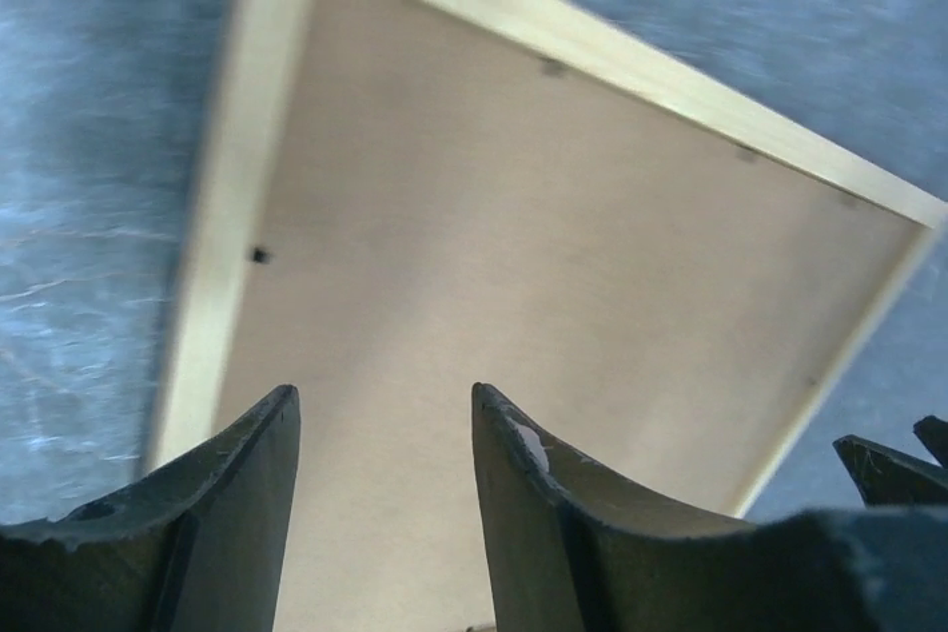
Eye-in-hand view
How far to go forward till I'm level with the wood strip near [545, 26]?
10.3 centimeters along the approach axis.
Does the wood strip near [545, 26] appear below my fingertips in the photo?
No.
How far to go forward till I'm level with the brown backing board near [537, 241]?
9.0 centimeters along the approach axis.
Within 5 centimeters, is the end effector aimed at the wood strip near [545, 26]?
No.
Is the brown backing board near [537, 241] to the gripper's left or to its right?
My answer: right.
